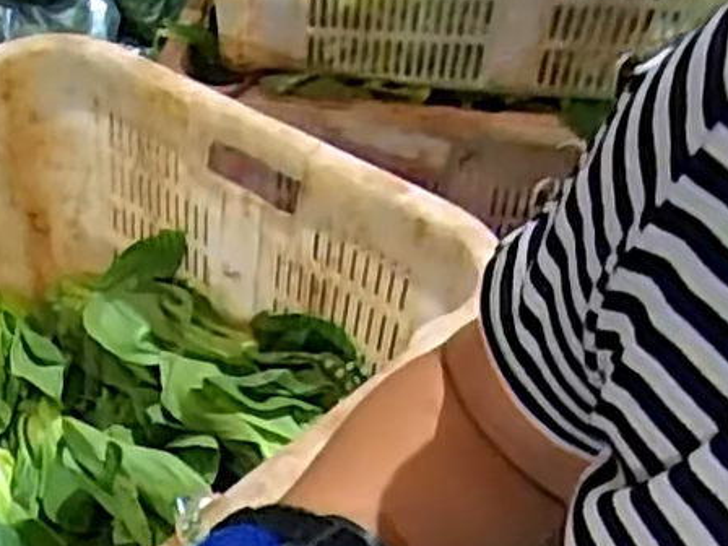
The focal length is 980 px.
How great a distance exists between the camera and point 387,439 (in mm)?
418

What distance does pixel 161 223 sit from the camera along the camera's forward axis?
2.767 feet

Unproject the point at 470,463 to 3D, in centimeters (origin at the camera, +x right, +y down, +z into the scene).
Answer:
(3.9, 7.8, 41.6)

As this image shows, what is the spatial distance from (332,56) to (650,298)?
2.663 ft

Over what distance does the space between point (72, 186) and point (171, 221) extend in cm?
10.5

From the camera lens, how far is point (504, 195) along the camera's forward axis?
109.9 cm

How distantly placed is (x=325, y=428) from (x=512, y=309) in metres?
0.189

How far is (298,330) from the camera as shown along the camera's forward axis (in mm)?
773

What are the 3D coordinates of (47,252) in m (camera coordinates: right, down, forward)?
(-0.294, -0.020, 0.875)

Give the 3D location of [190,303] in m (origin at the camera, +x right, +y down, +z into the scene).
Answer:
(-0.145, 0.025, 0.800)

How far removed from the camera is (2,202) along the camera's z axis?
0.813 metres

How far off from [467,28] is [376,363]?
15.89 inches

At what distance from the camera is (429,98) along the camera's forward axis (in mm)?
1031

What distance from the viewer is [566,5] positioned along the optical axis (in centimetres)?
98.6

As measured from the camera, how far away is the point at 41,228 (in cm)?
85.9

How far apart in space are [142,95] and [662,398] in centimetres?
57.4

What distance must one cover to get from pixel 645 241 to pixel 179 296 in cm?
57.6

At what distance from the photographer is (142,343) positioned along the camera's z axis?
758 millimetres
